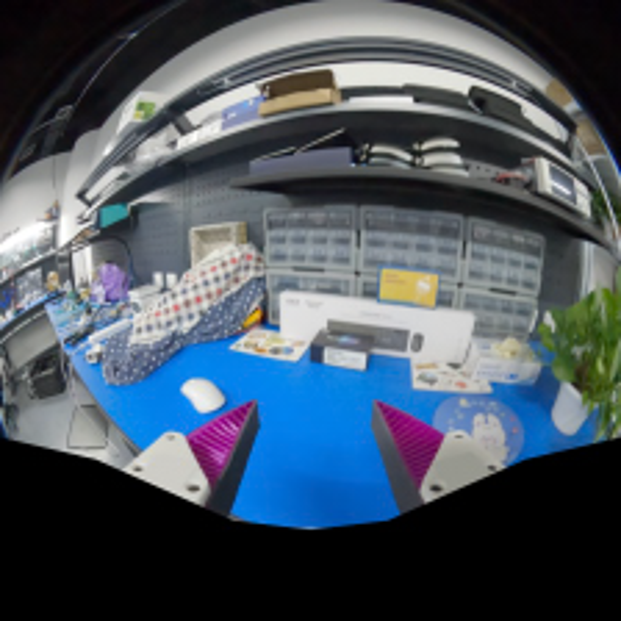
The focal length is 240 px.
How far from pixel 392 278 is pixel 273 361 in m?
0.356

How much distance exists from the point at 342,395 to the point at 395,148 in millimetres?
587

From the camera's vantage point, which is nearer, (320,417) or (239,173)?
(320,417)

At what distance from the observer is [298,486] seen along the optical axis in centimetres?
27.3

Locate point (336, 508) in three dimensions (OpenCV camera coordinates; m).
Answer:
(0.034, 0.262, 0.235)

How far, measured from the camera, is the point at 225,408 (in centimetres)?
42.6

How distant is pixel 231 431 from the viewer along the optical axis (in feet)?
0.368

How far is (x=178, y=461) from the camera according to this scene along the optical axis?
7.4 centimetres

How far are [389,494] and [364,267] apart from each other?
53.5 cm

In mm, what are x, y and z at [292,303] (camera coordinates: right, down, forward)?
(-52, -17, 675)

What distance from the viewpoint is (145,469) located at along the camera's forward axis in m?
0.061

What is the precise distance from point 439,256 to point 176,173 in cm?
123.9

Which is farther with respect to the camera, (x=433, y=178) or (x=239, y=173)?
(x=239, y=173)

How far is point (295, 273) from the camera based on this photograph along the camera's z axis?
714 mm

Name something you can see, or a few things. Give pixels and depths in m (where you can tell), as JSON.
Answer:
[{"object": "white box-shaped machine", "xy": [561, 184]}, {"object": "mouse", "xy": [203, 395], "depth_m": 0.413}, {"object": "blue table", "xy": [311, 417], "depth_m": 0.414}, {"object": "clear lidded tub", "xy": [472, 428]}, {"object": "green leafy plant", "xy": [589, 347]}]

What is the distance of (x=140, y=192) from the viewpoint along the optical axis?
1.106m

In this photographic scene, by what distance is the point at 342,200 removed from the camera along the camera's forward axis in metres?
0.761

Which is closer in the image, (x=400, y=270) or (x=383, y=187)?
(x=400, y=270)
